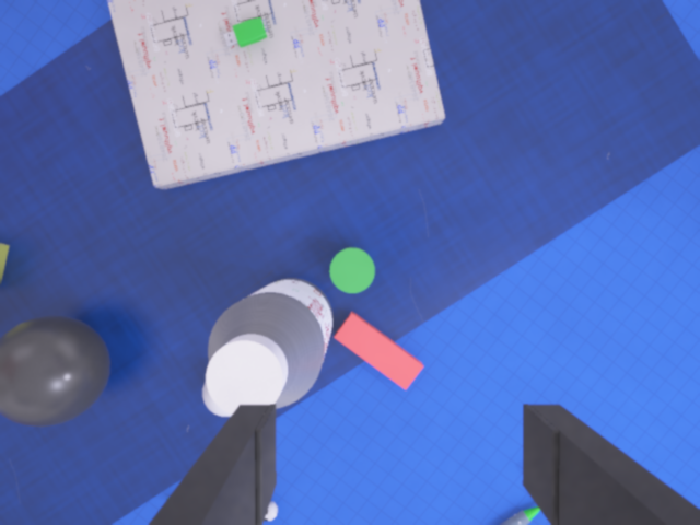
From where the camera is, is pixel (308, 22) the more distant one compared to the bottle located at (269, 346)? Yes.
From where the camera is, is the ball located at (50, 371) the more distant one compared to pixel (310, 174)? No.
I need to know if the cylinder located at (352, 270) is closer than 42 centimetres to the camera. Yes.
